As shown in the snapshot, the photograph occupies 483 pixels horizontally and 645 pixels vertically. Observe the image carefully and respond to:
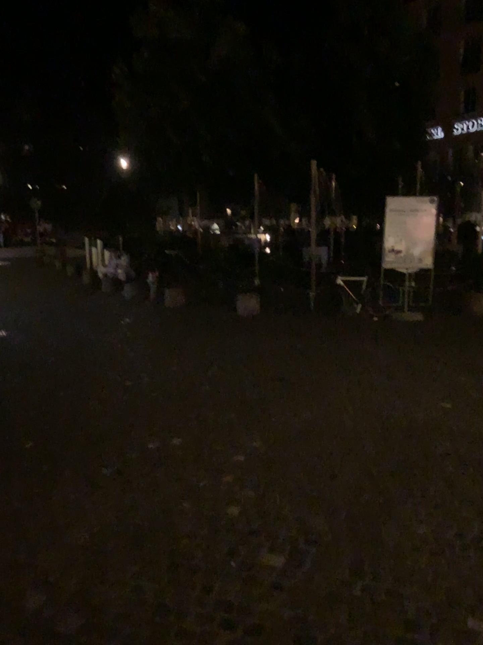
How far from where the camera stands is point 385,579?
258 cm

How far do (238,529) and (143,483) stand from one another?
0.91 metres

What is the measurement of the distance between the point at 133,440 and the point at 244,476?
113 cm

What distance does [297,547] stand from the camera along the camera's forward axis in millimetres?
2865

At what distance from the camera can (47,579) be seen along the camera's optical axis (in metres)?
2.65

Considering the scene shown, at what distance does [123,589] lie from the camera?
254 centimetres

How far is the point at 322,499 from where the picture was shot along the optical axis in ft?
11.1

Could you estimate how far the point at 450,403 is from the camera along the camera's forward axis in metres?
4.84

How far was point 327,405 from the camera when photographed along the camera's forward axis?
196 inches

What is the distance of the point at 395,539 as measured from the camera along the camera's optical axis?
292 centimetres

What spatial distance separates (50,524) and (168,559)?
856mm

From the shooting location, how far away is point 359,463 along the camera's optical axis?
3.85 metres

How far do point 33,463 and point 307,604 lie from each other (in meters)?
2.50

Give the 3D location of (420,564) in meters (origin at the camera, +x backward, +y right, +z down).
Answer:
(-2.70, 0.90, 1.25)

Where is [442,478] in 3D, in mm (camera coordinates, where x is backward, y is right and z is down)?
(-3582, 1344, 1084)

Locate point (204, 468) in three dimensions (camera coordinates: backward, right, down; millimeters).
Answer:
(-3879, -264, 1101)
